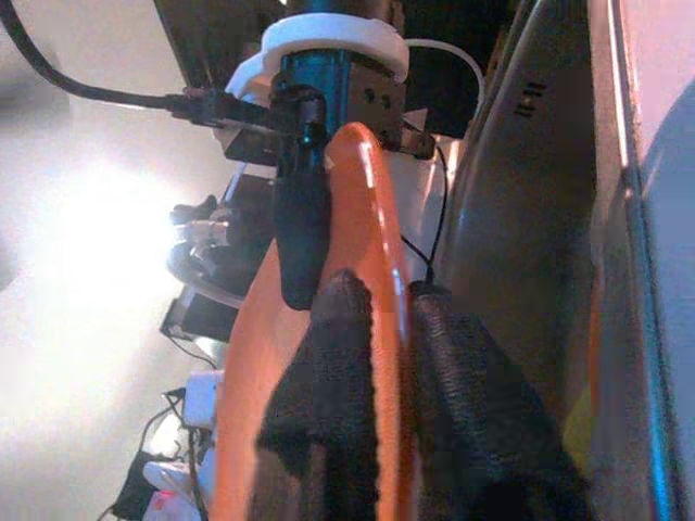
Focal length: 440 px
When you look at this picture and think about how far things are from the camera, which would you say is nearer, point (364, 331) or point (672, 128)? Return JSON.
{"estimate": "point (364, 331)"}
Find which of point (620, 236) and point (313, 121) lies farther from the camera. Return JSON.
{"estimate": "point (313, 121)"}
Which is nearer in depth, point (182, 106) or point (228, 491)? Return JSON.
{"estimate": "point (182, 106)"}
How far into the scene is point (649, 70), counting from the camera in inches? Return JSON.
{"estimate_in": 6}
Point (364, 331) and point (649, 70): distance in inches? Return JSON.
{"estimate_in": 6}
